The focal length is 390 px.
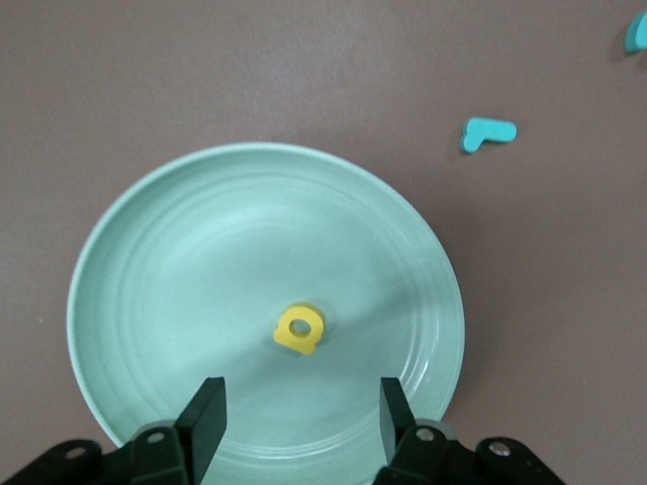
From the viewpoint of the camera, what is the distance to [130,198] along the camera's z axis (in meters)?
0.182

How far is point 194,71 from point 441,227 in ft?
0.494

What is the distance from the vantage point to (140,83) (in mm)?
196

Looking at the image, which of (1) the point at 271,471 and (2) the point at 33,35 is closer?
(2) the point at 33,35

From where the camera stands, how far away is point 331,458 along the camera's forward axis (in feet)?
0.737

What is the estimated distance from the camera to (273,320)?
217 mm

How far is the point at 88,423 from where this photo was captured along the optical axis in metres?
0.234

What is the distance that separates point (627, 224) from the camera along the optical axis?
0.212 metres

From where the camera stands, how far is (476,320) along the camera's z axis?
22.2cm

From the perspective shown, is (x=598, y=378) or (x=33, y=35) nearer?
(x=33, y=35)

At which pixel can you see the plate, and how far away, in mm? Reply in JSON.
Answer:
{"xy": [152, 263], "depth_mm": 207}

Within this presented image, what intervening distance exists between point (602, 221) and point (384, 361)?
5.55 inches

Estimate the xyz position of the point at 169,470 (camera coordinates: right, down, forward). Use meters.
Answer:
(-0.037, 0.052, 0.090)

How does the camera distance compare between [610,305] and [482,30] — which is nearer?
[482,30]

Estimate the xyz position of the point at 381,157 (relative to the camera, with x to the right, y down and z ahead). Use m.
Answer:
(0.029, -0.047, 0.204)

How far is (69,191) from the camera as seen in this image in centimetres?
20.6

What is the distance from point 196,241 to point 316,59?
0.367ft

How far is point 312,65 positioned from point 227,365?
0.550ft
